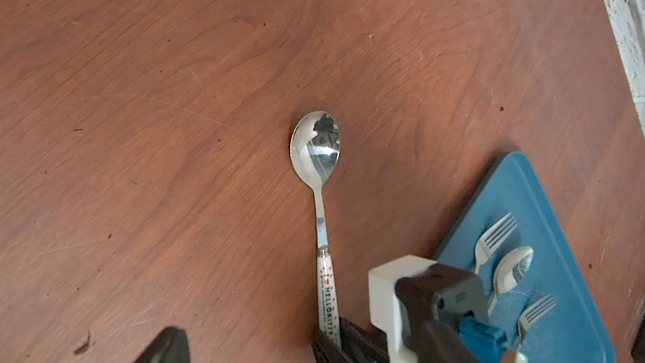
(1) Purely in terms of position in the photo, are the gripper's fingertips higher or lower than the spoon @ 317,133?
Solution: lower
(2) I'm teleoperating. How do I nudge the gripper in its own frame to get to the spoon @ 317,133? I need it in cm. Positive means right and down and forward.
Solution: (0.6, 2.6, 15.6)
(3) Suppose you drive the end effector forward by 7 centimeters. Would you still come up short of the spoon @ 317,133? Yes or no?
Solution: yes
